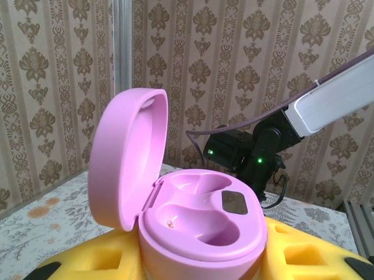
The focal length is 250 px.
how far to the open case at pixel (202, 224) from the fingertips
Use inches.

0.6

